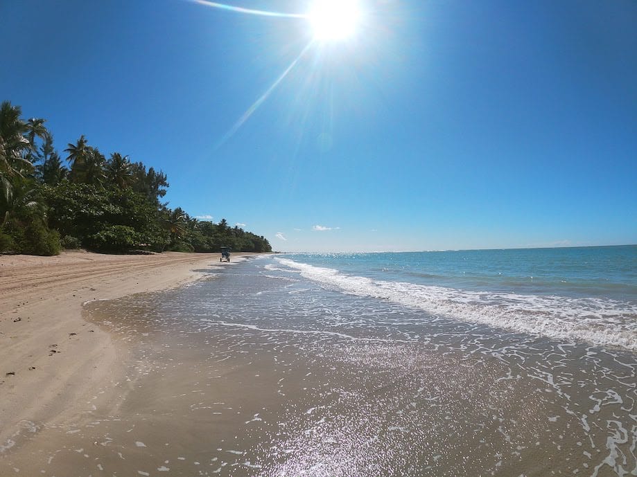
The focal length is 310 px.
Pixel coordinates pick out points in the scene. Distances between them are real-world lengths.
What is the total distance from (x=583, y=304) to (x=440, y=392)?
9905mm

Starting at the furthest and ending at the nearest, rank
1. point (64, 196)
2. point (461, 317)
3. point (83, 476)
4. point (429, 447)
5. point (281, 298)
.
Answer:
point (64, 196)
point (281, 298)
point (461, 317)
point (429, 447)
point (83, 476)

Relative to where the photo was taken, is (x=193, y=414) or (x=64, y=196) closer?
(x=193, y=414)

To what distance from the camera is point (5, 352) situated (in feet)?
15.6

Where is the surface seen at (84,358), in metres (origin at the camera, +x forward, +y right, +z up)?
(4.77, -3.62, -1.86)

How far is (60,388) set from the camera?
3.76 meters

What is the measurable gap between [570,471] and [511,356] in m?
3.08

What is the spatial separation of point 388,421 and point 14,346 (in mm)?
5987

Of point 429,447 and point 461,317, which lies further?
point 461,317

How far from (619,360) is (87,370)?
837 cm

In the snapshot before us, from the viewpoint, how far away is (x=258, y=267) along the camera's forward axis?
3372 centimetres

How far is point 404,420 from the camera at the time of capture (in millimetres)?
3258

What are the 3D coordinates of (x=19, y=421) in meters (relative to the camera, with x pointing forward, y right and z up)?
(3.01, -2.93, -1.79)

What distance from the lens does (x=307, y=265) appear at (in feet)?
138

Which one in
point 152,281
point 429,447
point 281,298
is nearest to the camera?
point 429,447

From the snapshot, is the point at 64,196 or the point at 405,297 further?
the point at 64,196

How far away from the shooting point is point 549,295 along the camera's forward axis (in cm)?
1285

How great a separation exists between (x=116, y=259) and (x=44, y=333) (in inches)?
961

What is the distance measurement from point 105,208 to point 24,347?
3325 centimetres

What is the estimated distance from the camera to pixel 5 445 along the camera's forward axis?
8.63 feet

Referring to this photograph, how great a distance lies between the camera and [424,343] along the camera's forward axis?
6.16 meters

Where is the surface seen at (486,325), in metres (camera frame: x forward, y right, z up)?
(7.78, 4.24, -2.19)

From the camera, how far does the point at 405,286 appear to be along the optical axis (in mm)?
16375
